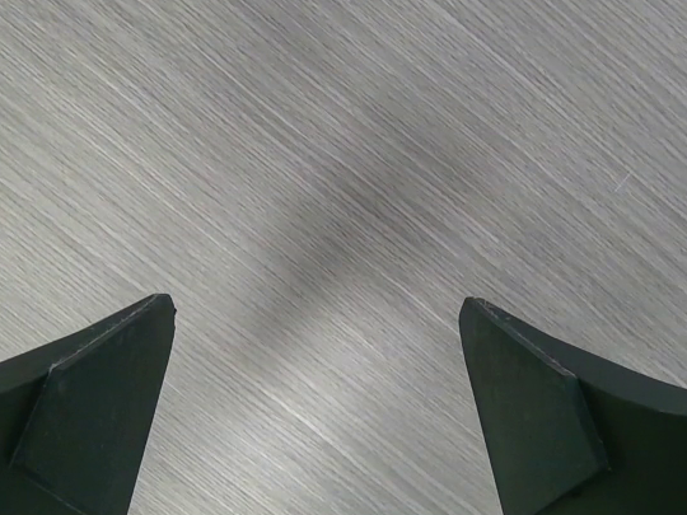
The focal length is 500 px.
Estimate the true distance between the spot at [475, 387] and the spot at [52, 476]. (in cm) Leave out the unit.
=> 10.3
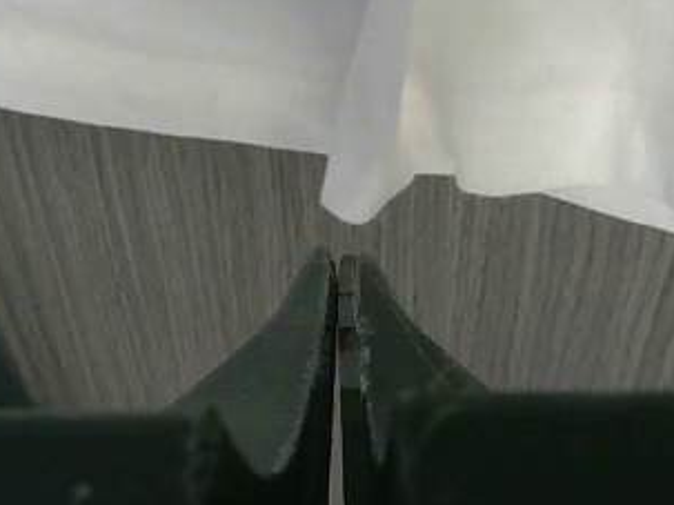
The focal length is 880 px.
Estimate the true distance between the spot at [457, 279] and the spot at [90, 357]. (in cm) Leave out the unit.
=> 13.8
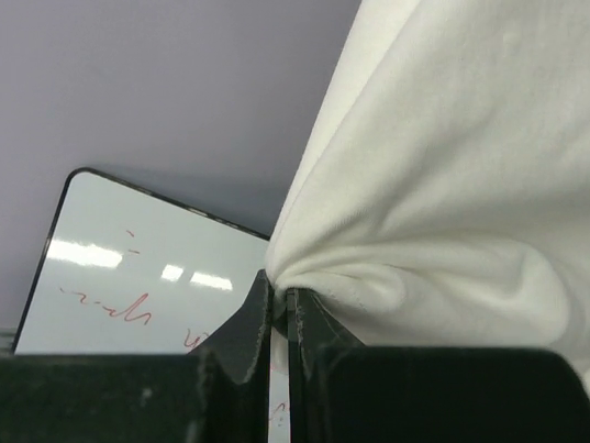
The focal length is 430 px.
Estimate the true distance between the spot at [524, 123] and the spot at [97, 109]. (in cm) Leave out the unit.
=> 49.1
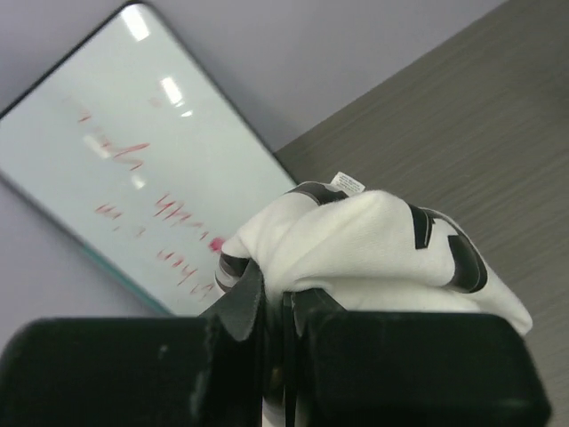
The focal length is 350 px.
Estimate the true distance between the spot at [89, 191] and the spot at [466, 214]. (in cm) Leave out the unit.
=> 54.9
